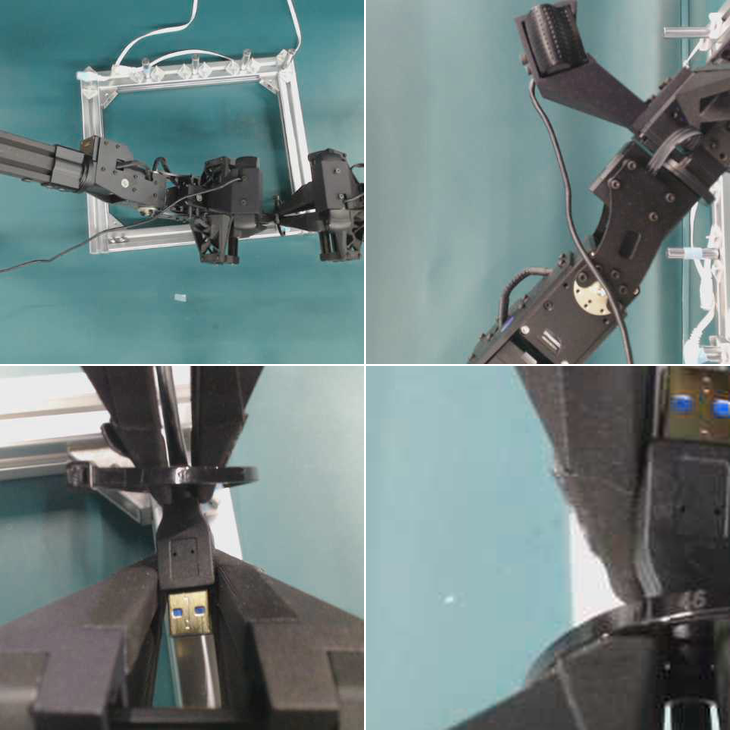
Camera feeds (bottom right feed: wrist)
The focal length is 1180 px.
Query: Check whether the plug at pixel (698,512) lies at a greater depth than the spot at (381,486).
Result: No
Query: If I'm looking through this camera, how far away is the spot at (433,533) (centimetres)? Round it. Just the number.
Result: 24
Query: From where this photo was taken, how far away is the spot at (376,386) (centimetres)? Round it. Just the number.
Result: 25
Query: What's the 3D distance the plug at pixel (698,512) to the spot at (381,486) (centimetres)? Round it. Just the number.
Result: 11
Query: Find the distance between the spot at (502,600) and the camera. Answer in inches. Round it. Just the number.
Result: 9
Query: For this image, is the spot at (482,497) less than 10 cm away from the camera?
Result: No
